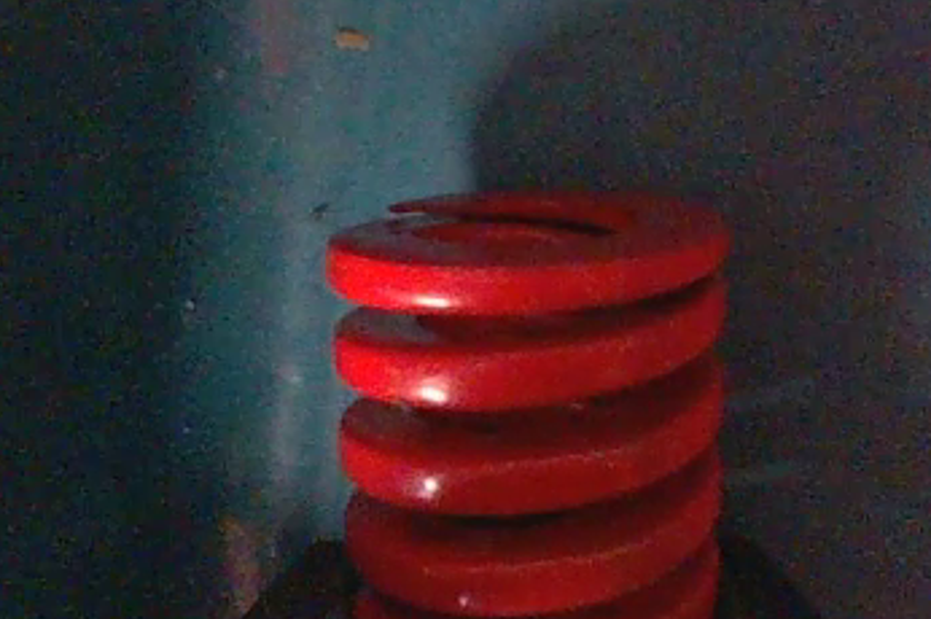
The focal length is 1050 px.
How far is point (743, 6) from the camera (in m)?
0.09
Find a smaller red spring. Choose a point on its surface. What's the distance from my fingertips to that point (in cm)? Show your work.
Where the fingertips would meet: pixel (542, 589), depth ≈ 9.6 cm
Smaller red spring: pixel (531, 461), depth ≈ 7.3 cm
Forward = object depth − fingertip depth = 7.3 − 9.6 = -2.3 cm
Right of the fingertips ≈ -0.1 cm
Down from the fingertips ≈ -1.7 cm
Distance = √(forward² + right² + down²) = √((-2.3)² + (-0.1)² + (-1.7)²) = 2.9 cm
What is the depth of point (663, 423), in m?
0.08
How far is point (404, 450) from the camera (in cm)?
7.5
